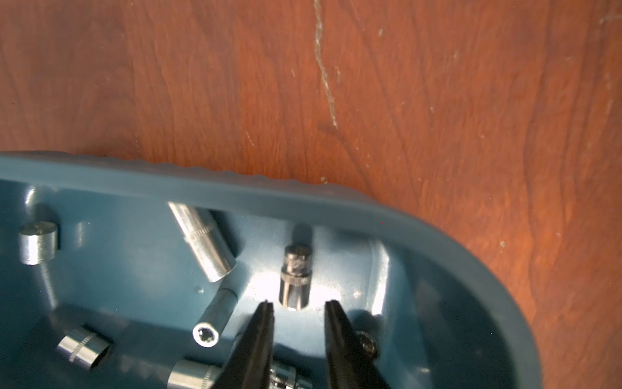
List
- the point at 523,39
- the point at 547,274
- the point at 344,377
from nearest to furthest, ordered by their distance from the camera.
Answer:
the point at 344,377, the point at 523,39, the point at 547,274

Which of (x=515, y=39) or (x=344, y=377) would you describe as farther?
(x=515, y=39)

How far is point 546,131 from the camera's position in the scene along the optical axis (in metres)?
0.092

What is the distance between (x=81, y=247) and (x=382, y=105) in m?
0.193

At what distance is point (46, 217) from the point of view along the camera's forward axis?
135 millimetres

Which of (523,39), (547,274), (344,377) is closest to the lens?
(344,377)

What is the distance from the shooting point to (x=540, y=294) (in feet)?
0.358

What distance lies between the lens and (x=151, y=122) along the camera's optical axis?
0.370 feet

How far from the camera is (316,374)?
0.446 feet

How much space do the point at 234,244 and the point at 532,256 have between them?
151mm

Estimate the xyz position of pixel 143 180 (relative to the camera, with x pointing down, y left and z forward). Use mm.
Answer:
(-3, 37, 50)

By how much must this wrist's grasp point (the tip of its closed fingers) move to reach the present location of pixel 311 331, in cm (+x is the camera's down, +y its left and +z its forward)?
(2.7, -0.5, 3.5)

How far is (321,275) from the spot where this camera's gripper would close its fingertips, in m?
0.028

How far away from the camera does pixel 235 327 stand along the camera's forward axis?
0.138 m

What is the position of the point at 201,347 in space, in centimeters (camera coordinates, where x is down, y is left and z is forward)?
(9.7, 6.8, 14.6)

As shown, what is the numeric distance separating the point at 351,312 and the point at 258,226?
7.0cm

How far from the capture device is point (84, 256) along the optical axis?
0.139 metres

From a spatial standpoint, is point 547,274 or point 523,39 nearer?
point 523,39

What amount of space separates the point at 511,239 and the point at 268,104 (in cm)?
13.1

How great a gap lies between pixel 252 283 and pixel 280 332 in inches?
1.36

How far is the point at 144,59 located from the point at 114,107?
30 mm

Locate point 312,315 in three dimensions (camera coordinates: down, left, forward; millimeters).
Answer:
(67, -6, 127)

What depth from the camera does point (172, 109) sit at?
0.110 metres

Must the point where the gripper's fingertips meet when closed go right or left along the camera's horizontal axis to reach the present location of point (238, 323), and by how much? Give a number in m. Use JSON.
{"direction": "left", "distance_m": 0.041}

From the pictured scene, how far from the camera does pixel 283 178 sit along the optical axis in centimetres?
11.1

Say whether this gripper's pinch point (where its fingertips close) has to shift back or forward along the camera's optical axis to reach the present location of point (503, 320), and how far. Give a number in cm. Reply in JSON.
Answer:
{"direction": "back", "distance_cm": 4.9}
